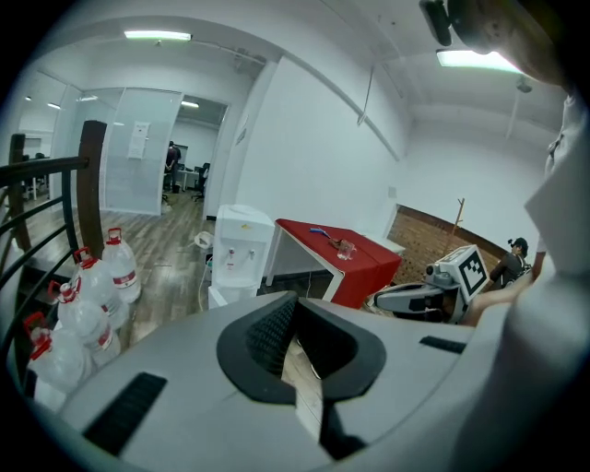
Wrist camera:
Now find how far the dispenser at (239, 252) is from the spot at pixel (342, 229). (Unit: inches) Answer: 56 inches
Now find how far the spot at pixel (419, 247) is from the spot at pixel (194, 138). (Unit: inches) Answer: 265 inches
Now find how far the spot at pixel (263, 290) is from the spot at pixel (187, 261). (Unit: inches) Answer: 37 inches
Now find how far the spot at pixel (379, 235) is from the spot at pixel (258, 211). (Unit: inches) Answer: 96 inches
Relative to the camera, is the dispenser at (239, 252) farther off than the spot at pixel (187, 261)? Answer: Nope
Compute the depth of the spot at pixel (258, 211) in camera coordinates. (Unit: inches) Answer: 33 inches
